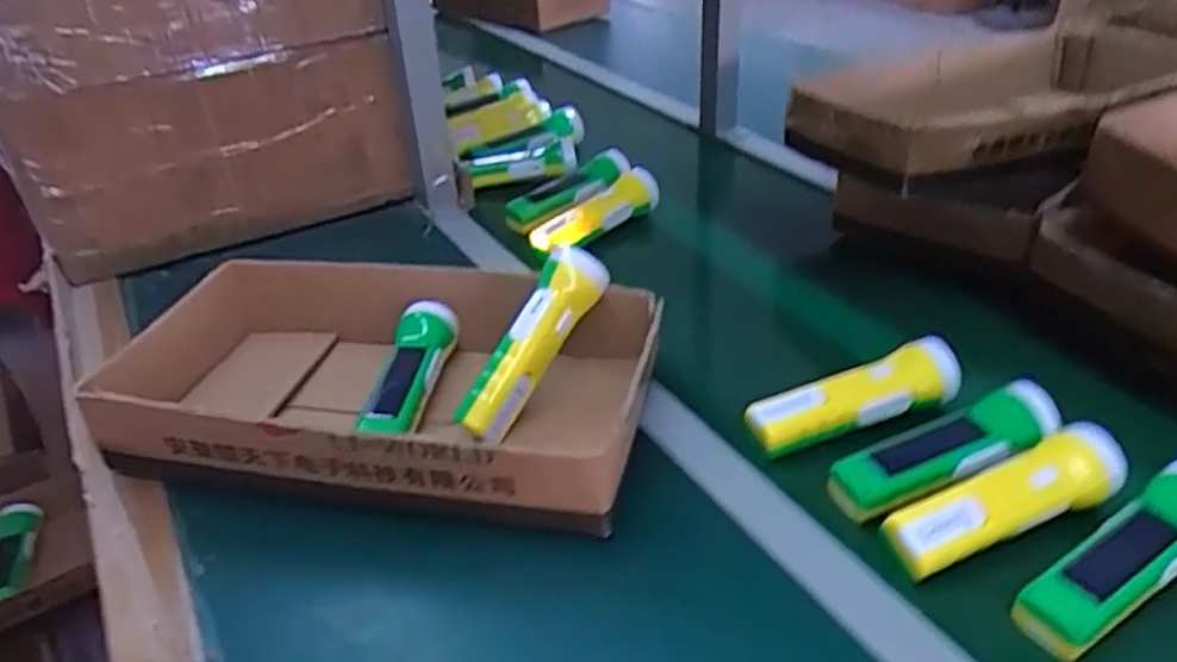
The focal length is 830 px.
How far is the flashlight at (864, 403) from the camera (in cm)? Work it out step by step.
Opposite edges: (750, 430), (958, 362)
Real span ≈ 17.2 cm
Span in pixels = sqrt((958 - 750)^2 + (430 - 362)^2) = 219 px
Depth = focal length * real span / span in pixels = 830 * 17.2 / 219 = 65.2 cm
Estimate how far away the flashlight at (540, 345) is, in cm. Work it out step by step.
Opposite edges: (590, 254), (471, 434)
Real span ≈ 17.3 cm
Span in pixels = sqrt((590 - 471)^2 + (434 - 254)^2) = 216 px
Depth = focal length * real span / span in pixels = 830 * 17.3 / 216 = 66.5 cm
